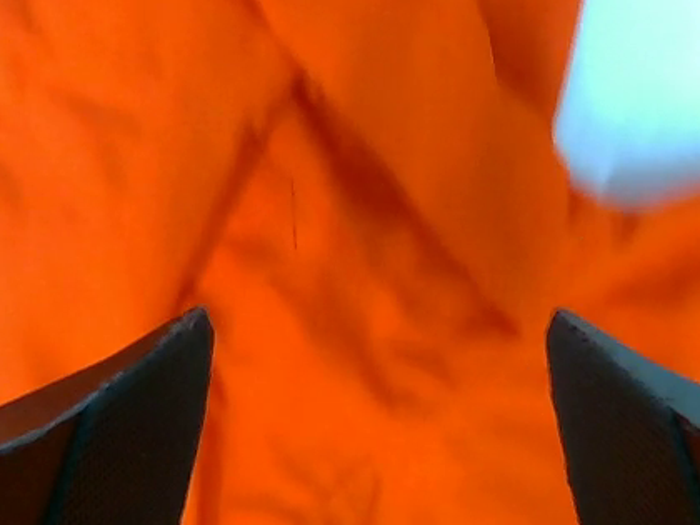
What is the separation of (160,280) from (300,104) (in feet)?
0.281

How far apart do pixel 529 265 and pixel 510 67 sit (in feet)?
0.239

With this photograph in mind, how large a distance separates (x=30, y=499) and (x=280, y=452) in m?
0.198

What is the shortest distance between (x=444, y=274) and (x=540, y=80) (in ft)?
0.260

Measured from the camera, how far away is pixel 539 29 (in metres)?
0.237

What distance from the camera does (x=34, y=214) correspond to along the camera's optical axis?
0.244m

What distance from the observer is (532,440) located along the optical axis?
24.8 cm

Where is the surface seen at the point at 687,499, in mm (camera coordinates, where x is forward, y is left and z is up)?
(80, -43, -30)

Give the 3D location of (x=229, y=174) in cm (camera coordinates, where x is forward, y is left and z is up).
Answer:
(25.2, 4.6, 3.3)

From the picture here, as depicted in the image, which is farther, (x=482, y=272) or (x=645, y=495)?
(x=482, y=272)

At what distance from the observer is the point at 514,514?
0.252 meters

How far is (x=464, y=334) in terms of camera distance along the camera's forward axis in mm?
249

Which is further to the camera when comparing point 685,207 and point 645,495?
point 685,207

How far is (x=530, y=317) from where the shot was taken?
24.4cm

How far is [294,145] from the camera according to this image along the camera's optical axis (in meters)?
0.256

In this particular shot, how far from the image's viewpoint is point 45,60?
9.63 inches

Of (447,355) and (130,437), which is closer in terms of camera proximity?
(130,437)

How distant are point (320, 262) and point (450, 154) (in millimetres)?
65

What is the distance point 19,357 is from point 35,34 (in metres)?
0.118

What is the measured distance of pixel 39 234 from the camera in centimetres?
24.4

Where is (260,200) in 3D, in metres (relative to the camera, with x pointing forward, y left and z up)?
(0.260, 0.035, 0.024)
